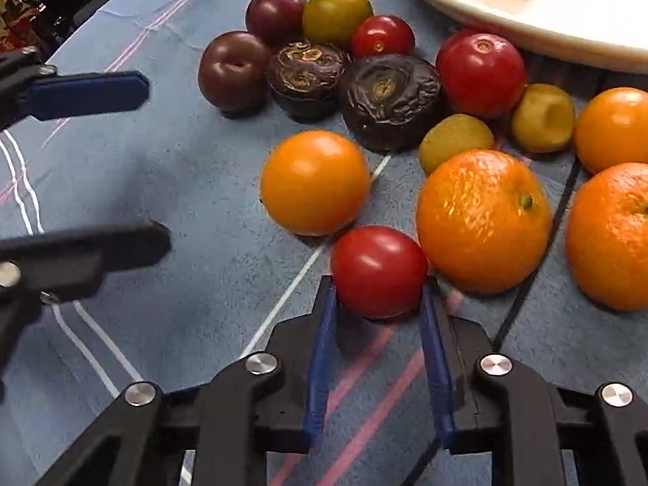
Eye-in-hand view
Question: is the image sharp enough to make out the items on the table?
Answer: Yes, reasonably clear, slightly soft

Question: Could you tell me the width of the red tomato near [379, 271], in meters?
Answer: about 0.029m

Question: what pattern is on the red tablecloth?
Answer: The cloth is blue, with stripes

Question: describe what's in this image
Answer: A robot gripper is closing on a small red tomato on a blue striped cloth, with oranges, other small round fruits, olive-green and dark wrinkled pieces, and the edge of a pale plate nearby.

